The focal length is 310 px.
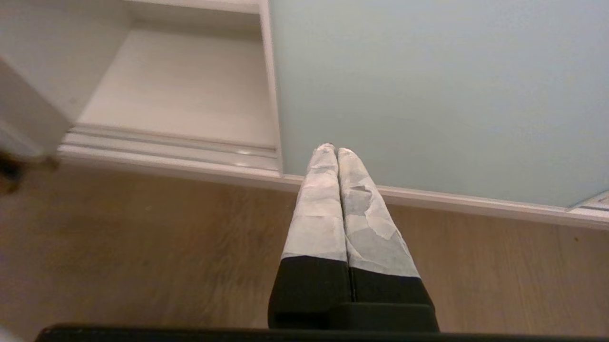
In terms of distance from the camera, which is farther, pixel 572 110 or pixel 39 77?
pixel 39 77

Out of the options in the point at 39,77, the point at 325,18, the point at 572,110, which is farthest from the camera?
the point at 39,77

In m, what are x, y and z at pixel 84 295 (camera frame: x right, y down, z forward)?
(-0.592, 0.329, 0.799)

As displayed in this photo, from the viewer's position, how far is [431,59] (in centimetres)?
47.7

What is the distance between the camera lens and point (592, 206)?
927 mm

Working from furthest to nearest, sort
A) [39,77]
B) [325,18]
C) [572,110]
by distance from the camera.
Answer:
[39,77]
[572,110]
[325,18]

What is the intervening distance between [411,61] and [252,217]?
633mm

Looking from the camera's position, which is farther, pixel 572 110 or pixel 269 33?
pixel 572 110

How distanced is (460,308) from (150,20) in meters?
1.45

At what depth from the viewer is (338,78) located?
0.54 m

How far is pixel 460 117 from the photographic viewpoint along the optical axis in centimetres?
58.9

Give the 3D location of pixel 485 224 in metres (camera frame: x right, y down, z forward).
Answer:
(0.554, 0.164, 0.947)

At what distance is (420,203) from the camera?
0.93m

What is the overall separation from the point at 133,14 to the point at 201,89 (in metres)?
0.45

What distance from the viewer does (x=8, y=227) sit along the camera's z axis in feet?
2.86

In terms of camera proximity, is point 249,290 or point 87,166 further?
point 87,166

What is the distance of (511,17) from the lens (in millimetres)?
404

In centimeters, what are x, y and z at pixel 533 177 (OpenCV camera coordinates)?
(56.7, 1.4, 75.9)

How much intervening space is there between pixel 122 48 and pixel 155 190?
574 mm

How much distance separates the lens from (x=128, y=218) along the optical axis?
2.959ft

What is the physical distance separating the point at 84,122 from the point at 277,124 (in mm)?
707

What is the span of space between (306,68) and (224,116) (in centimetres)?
53.8

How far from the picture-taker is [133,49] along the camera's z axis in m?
1.11
